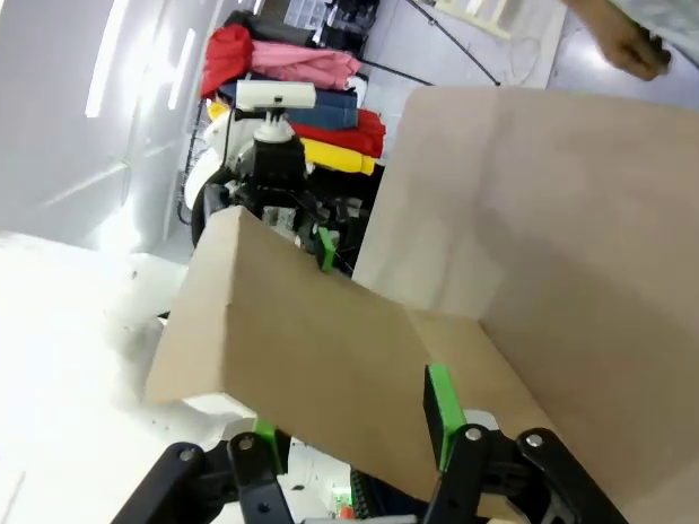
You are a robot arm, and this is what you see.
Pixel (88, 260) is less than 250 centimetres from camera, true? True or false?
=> true
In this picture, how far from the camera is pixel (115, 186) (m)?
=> 3.539 metres
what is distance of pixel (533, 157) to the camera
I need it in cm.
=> 36.4 centimetres
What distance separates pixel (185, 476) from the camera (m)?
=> 0.092 metres
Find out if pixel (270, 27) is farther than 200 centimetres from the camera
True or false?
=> false
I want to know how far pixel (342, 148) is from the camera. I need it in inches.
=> 66.8 inches
